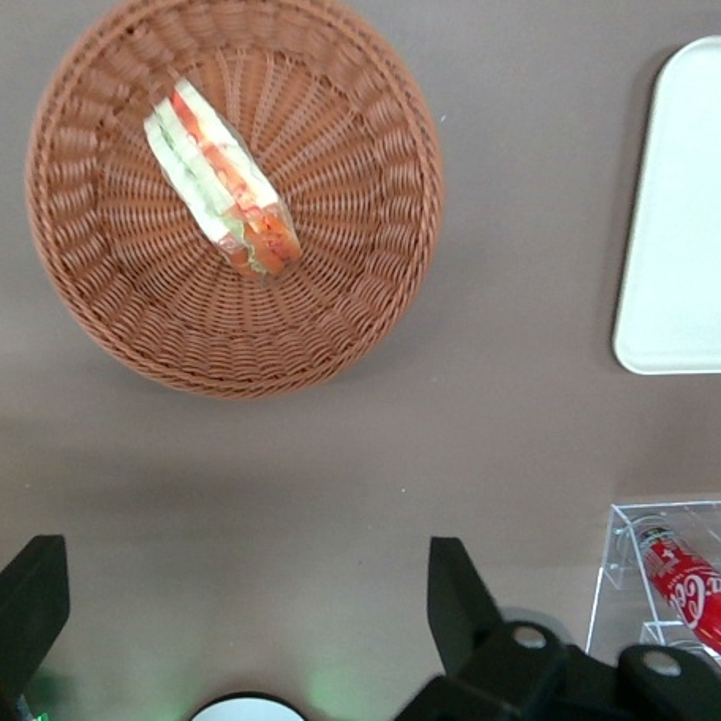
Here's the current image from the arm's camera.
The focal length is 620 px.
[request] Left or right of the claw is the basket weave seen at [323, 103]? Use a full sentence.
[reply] Horizontally, the basket weave is offset from the gripper to the right.
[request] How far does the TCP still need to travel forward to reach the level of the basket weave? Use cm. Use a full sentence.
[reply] Looking down the gripper's axis, the fingertips are behind the basket weave by 32.4 cm.
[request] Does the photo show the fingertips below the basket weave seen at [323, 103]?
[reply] Yes.
